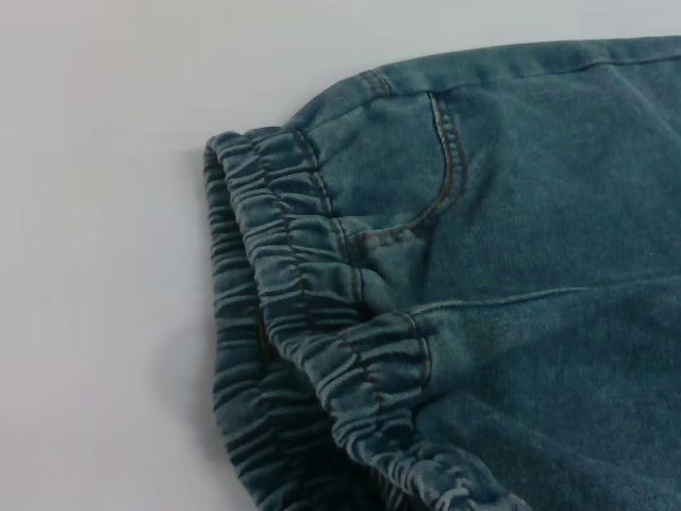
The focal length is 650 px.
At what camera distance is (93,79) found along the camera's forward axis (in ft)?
1.039

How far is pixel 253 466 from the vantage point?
0.233m

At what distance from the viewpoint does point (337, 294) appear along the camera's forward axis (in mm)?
257

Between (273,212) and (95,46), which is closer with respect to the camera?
(273,212)

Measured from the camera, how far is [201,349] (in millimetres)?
255

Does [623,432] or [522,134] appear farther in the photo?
[522,134]

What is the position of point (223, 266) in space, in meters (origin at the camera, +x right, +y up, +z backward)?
(-0.045, -0.003, -0.268)

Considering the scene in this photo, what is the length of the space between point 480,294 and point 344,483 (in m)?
0.098

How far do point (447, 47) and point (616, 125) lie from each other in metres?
0.099

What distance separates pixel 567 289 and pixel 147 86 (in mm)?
219

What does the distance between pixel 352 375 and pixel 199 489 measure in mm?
67

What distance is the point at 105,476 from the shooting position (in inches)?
9.00

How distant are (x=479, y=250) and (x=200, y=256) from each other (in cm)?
12.2

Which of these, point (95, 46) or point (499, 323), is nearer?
point (499, 323)

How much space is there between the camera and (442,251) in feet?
0.932

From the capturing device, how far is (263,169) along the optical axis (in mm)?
282

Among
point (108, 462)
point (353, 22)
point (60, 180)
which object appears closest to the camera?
point (108, 462)

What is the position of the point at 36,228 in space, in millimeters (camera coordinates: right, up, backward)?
(-124, 13, -273)

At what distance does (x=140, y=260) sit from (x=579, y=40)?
0.272 metres

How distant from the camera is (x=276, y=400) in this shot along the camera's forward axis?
0.243 metres

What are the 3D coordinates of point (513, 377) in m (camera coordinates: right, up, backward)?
(0.072, -0.048, -0.261)

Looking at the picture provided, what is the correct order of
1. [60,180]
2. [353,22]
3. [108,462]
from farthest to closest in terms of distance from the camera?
[353,22]
[60,180]
[108,462]

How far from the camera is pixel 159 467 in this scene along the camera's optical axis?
232 millimetres
